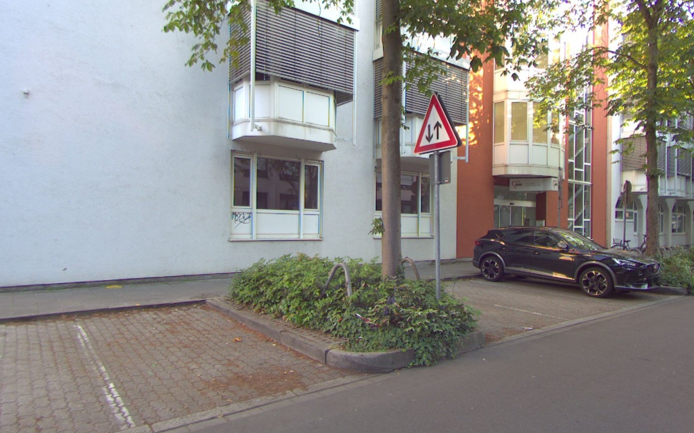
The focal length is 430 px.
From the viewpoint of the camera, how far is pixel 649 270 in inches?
391

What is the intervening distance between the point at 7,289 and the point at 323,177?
750 centimetres

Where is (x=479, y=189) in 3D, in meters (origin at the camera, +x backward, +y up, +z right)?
(-17.15, 1.01, 5.21)

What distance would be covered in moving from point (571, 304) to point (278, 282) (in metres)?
5.91

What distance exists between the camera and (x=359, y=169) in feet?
42.5

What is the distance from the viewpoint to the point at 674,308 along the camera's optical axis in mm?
8444

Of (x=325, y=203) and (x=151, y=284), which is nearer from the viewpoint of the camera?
(x=151, y=284)

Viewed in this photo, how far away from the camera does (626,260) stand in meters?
9.86

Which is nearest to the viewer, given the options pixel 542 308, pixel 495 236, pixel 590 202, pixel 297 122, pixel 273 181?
pixel 542 308

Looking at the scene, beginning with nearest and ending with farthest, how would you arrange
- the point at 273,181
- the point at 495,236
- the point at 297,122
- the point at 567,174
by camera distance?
1. the point at 297,122
2. the point at 495,236
3. the point at 273,181
4. the point at 567,174

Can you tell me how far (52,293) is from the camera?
7.43 metres

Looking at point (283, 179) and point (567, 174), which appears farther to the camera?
point (567, 174)

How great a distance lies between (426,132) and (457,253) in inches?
445

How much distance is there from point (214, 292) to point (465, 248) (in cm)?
1113

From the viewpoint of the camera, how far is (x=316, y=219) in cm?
1207

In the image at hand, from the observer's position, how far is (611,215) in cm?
2459

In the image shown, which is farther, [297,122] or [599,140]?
[599,140]

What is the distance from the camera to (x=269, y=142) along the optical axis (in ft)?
36.3

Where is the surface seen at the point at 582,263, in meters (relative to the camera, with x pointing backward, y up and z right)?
(-10.33, -1.08, 5.56)

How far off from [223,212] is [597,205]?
21.6 metres

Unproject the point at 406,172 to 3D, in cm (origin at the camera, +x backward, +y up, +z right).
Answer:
(-1424, 141, 193)

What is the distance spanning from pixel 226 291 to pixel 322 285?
2394 millimetres

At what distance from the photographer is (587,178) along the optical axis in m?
23.3
